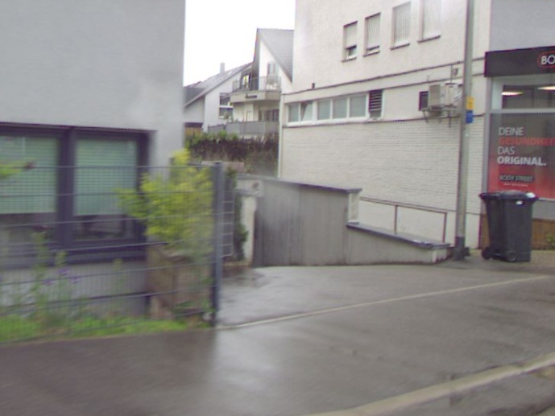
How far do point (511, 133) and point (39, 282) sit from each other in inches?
534

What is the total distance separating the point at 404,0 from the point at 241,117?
27.8 meters

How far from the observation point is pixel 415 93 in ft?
73.5

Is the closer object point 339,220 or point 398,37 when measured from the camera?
point 339,220

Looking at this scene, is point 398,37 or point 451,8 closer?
point 451,8

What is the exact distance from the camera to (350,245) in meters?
17.8

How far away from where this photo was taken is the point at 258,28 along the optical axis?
2176 inches

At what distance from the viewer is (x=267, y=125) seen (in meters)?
53.4

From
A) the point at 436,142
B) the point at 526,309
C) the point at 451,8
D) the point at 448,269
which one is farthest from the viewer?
the point at 451,8

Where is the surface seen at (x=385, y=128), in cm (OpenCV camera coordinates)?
(290, -218, 2385)

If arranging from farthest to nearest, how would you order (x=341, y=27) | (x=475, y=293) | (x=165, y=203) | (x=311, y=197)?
(x=341, y=27) > (x=311, y=197) > (x=475, y=293) > (x=165, y=203)

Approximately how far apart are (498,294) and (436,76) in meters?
14.7

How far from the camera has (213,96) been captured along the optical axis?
72.4m

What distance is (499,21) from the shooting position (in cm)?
2507

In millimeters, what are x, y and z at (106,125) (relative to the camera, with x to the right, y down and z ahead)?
(-1791, -843, 8326)

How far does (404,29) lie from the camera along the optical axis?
3125 cm

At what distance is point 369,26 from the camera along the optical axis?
105 ft

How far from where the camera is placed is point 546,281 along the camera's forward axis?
1088cm

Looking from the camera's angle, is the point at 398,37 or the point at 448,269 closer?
the point at 448,269

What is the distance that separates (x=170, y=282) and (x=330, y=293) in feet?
6.56

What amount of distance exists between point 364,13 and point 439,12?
5.27 m

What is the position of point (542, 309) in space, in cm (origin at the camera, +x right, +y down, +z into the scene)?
(251, 94, 883)

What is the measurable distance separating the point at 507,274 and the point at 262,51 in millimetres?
46075
